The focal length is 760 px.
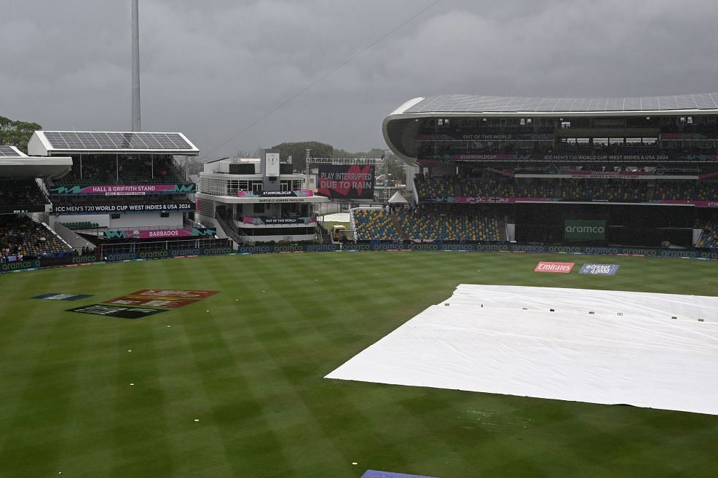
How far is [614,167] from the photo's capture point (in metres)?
74.4

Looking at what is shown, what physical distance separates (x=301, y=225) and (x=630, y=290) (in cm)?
3545

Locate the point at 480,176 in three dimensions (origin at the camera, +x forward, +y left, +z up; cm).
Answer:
(7988, -1214, 638)

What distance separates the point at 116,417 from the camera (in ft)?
67.4

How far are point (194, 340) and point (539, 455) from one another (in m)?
15.5

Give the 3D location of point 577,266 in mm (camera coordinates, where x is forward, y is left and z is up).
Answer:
(57260, -15544, -2048)

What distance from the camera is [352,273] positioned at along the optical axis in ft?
167

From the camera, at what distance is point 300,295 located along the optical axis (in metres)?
41.2

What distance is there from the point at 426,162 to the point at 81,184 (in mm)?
34803

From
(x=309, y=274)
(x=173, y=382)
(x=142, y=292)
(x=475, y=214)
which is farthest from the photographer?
(x=475, y=214)

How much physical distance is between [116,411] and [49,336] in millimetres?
10936

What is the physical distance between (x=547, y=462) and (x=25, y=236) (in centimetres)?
4953

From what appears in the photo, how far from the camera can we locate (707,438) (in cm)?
2077

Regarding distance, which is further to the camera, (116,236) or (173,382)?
(116,236)

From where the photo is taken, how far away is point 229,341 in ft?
98.1

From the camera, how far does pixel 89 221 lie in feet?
215

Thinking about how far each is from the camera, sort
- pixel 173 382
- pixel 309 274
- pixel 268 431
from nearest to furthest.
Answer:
pixel 268 431
pixel 173 382
pixel 309 274

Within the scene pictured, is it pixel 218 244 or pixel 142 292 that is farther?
pixel 218 244

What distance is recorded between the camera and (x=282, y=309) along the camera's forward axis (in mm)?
36976

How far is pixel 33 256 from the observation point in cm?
5388

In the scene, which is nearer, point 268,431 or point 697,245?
point 268,431

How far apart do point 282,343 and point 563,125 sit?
179 ft

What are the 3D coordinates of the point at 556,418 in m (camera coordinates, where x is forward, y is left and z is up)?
(22.00, -5.44, -5.05)
